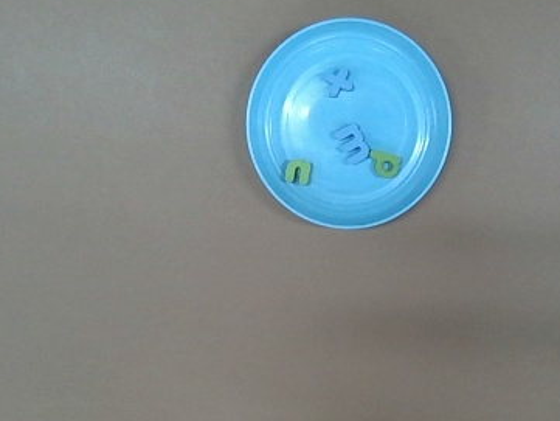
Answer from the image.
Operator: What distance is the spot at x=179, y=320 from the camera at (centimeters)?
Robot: 64.4 cm
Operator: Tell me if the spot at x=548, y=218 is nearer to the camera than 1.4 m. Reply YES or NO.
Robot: YES
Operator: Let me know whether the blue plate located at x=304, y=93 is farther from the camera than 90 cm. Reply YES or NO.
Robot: NO
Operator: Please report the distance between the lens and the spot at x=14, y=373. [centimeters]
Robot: 65.9 cm
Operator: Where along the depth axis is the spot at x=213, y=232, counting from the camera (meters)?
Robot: 0.631 m
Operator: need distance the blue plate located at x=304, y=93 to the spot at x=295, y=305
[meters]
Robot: 0.217 m
